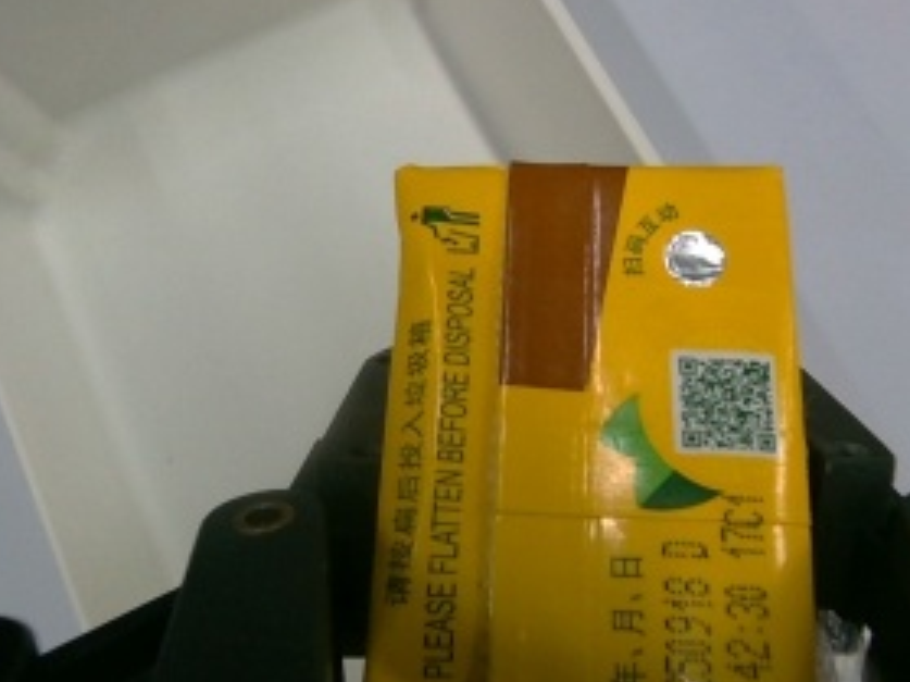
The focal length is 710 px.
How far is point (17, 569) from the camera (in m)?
0.240
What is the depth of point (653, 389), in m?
0.075
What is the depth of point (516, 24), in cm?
26.3
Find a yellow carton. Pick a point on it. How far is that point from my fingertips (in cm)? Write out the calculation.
Where the fingertips would meet: pixel (589, 416), depth ≈ 11.2 cm
Yellow carton: pixel (624, 582), depth ≈ 7.1 cm
Forward = object depth - fingertip depth = 7.1 - 11.2 = -4.1 cm
Right of the fingertips ≈ 0.0 cm
Down from the fingertips ≈ 1.4 cm
Total distance = √(forward² + right² + down²) = √((-4.1)² + 0.0² + 1.4²) = 4.3 cm
